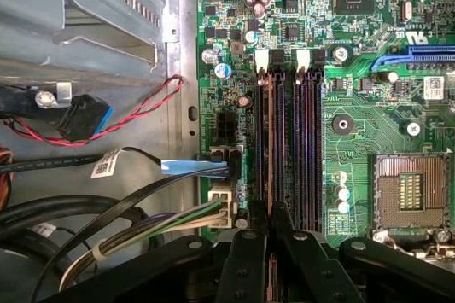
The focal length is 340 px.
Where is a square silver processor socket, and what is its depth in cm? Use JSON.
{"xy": [411, 189], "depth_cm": 18.9}
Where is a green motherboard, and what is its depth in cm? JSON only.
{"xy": [381, 27], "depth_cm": 18.7}
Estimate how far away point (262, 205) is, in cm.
17.0
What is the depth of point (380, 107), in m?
0.188
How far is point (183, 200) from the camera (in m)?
0.199
